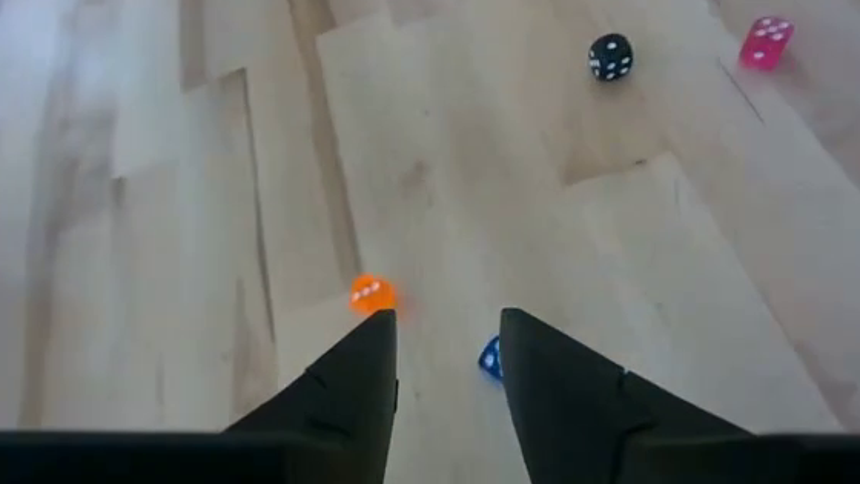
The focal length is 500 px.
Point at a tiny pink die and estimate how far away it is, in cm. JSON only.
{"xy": [765, 40], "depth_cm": 19.1}
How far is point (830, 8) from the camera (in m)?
0.201
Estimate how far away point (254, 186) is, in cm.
24.4
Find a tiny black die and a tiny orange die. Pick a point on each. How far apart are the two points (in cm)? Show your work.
Tiny black die: pixel (608, 56), depth ≈ 20.6 cm
Tiny orange die: pixel (369, 292), depth ≈ 18.9 cm
Gap in the image plane ≈ 13.8 cm
Depth gap = 20.6 − 18.9 = 1.7 cm
Distance = √(gap in the image plane² + depth gap²) = √(13.8² + 1.7²) = 13.9 cm
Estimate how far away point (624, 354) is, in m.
0.168
